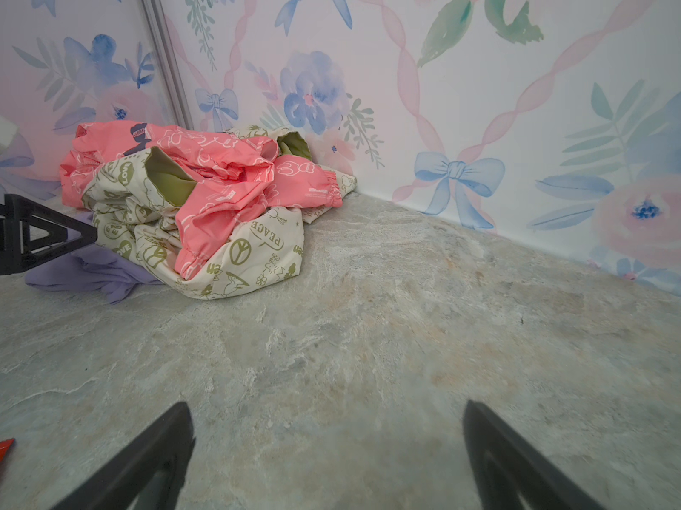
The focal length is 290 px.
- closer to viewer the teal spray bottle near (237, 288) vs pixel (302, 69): Not found
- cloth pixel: (88, 269)
